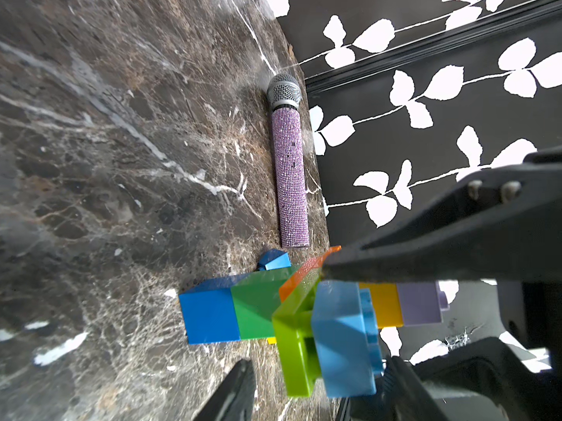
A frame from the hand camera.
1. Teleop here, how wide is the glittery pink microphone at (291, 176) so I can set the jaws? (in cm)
4.1 cm
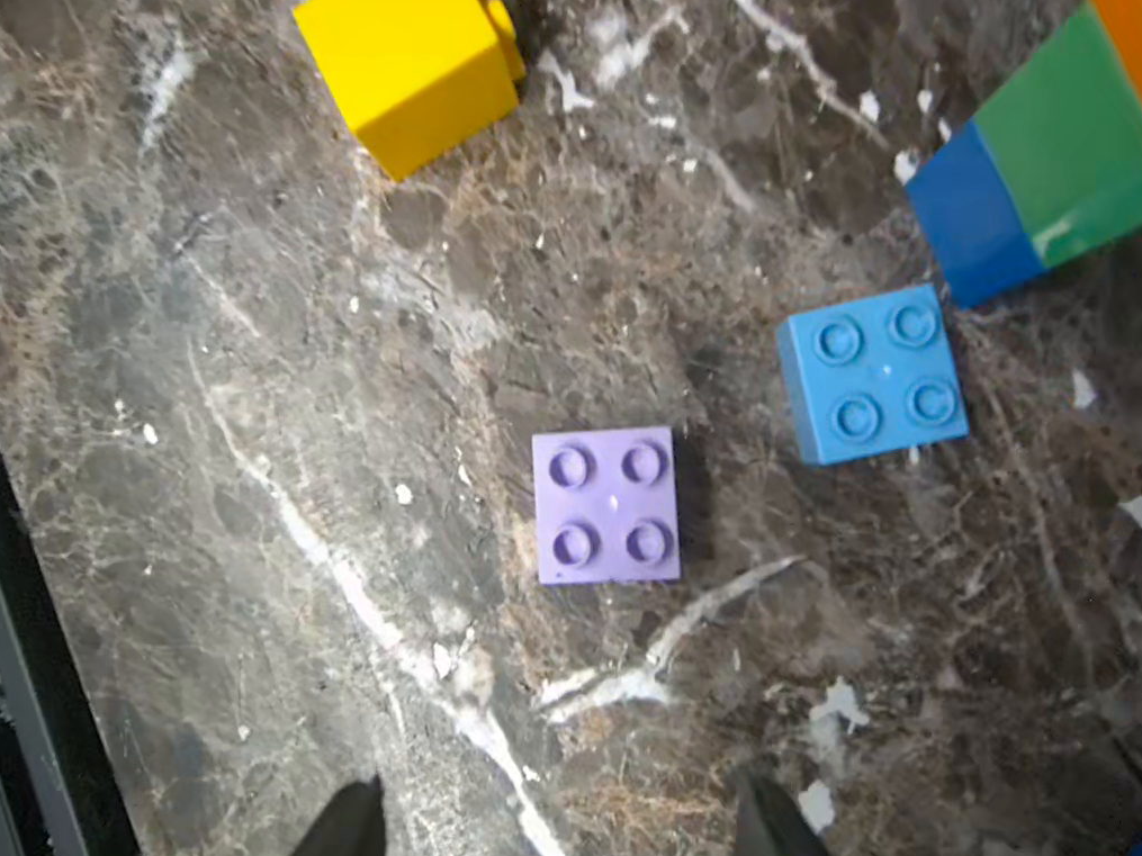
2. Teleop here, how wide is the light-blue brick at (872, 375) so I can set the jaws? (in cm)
3.5 cm
